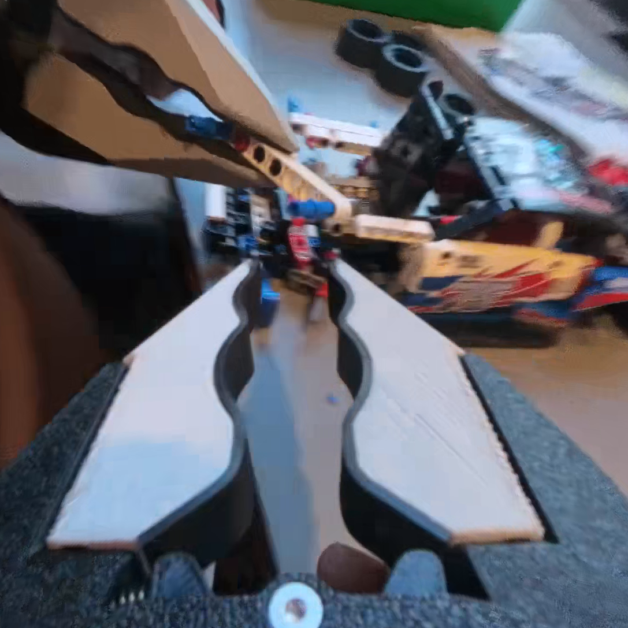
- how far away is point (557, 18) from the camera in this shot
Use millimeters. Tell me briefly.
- Maybe 612 mm.
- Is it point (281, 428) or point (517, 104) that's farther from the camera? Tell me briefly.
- That's point (517, 104).
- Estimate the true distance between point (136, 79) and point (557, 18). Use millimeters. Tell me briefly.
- Looks like 651 mm.
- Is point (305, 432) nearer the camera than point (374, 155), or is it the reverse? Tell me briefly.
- It looks like point (305, 432) is nearer.
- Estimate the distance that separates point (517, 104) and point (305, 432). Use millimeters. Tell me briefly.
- About 338 mm.
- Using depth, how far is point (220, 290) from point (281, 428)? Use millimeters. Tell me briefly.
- 104 mm
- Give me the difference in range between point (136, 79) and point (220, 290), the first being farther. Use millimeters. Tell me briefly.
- 56 mm more distance.
